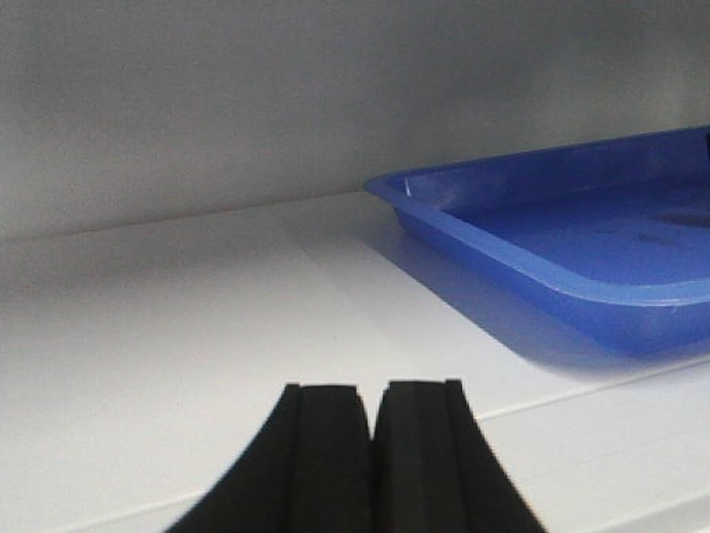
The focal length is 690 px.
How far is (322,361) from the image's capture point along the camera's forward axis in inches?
10.53

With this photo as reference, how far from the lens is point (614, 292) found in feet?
0.74

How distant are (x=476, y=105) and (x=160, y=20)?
0.851 feet

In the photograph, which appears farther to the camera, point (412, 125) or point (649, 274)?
point (412, 125)

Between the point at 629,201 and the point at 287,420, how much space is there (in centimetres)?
39.3

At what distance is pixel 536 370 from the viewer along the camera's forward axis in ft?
0.79

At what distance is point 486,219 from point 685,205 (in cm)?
12.3

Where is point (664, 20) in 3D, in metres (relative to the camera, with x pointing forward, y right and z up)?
(0.611, 0.278, 0.222)

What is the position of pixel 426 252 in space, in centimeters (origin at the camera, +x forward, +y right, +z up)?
(38.2, 4.0, 0.8)

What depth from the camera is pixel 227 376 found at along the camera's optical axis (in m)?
0.26

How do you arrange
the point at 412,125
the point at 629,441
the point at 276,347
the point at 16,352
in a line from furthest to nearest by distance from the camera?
the point at 412,125, the point at 16,352, the point at 276,347, the point at 629,441

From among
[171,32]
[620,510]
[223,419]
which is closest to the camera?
[620,510]

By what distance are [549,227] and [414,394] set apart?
12.50 inches

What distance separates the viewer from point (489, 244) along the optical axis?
28.8 centimetres

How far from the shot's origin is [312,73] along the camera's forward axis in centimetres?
52.8

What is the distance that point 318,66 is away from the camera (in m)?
0.53

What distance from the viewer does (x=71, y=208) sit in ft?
1.65

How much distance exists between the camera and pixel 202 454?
0.21 metres

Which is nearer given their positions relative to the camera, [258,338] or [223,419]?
[223,419]

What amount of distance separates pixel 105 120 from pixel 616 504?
43.4cm

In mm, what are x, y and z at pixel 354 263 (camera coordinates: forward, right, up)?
(378, 0, 2)

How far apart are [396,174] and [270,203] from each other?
145mm

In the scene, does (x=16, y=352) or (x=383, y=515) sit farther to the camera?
(x=16, y=352)
